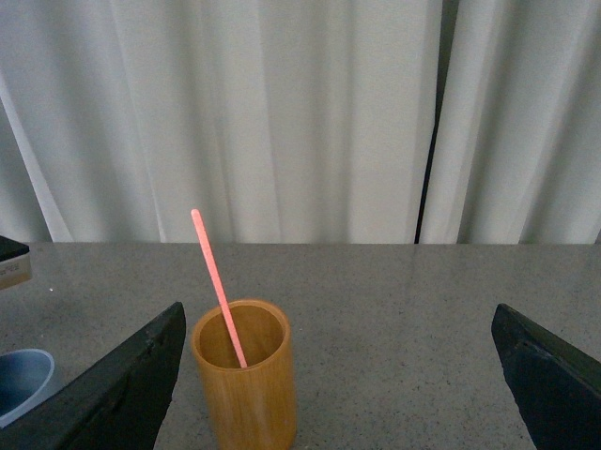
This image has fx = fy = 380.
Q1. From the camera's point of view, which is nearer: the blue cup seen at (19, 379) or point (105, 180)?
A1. the blue cup seen at (19, 379)

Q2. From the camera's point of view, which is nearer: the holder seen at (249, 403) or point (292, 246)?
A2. the holder seen at (249, 403)

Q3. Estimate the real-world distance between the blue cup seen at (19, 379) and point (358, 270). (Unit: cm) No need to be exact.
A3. 42 cm

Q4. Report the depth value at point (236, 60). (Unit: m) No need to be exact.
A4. 0.50 m

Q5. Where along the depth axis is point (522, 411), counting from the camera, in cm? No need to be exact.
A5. 9 cm

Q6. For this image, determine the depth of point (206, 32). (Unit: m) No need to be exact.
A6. 0.52 m

